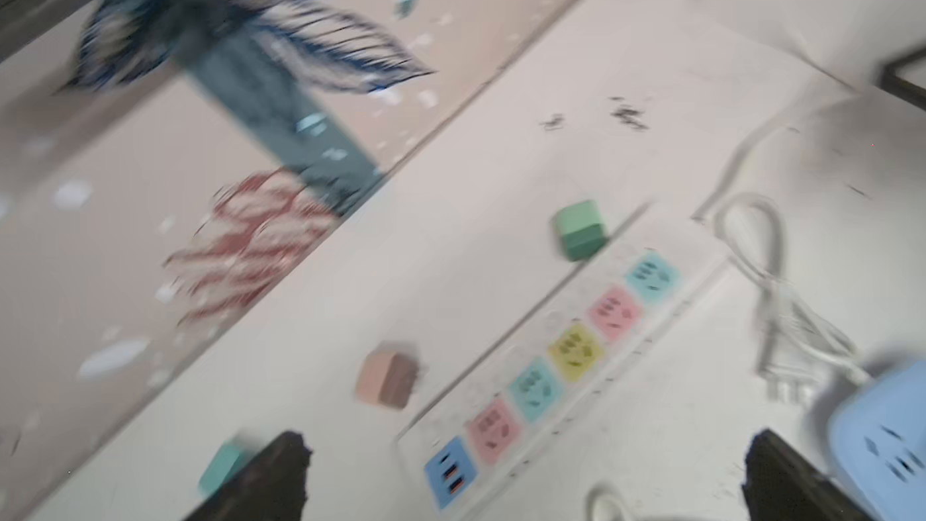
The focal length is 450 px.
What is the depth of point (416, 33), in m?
0.601
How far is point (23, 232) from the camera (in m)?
0.437
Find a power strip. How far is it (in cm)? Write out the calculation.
Position in the image: (492, 424)
Endpoints: (420, 490), (702, 227)
Size in the image = √((702 - 420)² + (490 - 227)²) = 386 px
Real size ≈ 29.5 cm
Distance = focal length · real size / size in the image = 450 · 29.5 / 386 = 34.4 cm
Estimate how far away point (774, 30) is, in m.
0.514
